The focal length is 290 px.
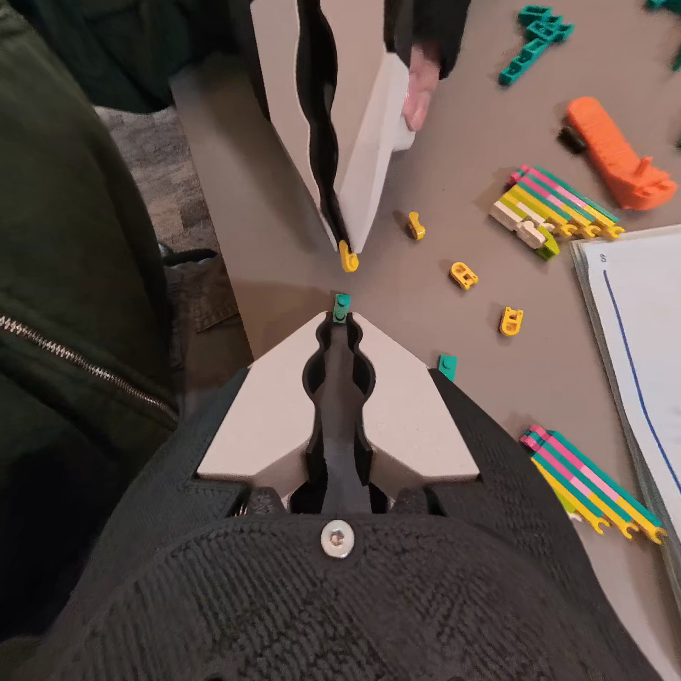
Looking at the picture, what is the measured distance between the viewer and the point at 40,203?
0.15 meters

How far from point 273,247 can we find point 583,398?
178 mm

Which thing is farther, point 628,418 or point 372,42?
point 628,418

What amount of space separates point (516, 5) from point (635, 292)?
0.20 meters

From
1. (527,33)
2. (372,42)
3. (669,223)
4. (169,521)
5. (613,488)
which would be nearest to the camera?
(169,521)

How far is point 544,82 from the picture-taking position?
0.17 m

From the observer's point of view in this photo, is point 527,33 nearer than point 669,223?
No

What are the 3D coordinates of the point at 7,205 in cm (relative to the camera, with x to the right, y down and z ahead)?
(-16.3, -6.6, 14.0)

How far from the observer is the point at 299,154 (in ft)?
0.39

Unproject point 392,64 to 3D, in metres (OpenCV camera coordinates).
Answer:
(0.017, -0.089, 0.092)

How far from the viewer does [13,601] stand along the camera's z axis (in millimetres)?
151

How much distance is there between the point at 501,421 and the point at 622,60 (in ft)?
0.72

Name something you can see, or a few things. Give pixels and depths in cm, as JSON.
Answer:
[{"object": "teal plate", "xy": [339, 309], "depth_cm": 15.3}, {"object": "grey counter", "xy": [460, 129], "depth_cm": 16.9}]

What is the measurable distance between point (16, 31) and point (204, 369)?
8.55 inches

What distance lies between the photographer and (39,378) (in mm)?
154

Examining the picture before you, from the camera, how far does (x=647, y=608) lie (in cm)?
11.5

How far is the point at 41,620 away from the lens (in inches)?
6.60

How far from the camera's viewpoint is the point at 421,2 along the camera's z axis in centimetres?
9.8
